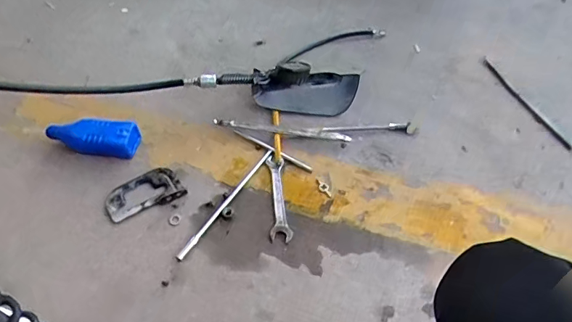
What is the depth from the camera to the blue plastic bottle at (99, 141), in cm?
94.3
